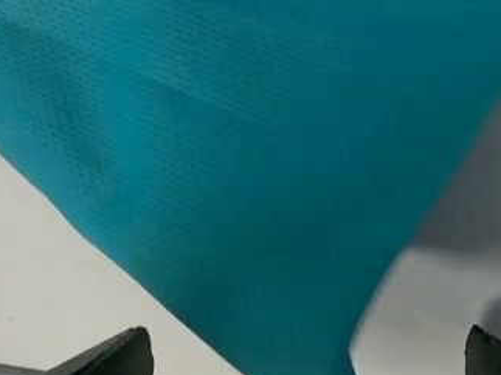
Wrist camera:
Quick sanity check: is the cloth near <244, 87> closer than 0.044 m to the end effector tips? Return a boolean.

False

